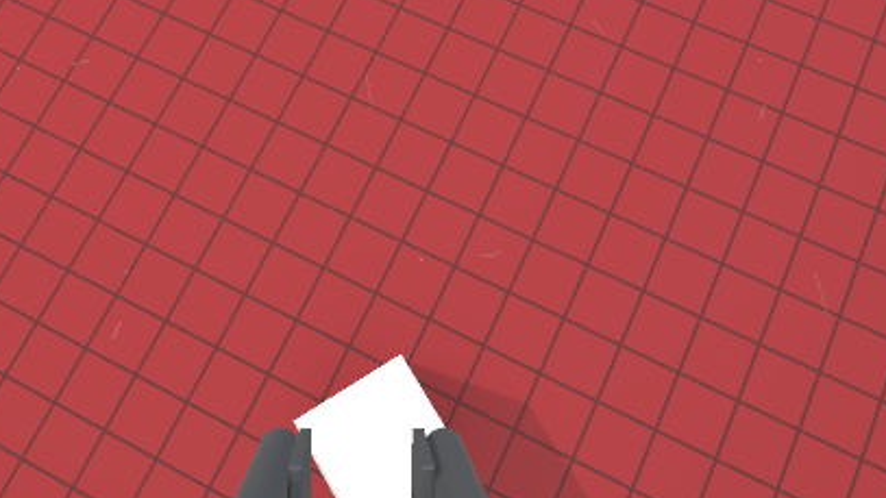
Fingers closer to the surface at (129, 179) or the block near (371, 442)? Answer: The block near (371, 442).
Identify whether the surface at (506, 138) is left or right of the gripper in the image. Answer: Right.
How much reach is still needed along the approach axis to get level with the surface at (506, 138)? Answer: Roughly 8.6 centimeters.
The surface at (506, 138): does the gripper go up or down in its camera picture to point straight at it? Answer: Up.
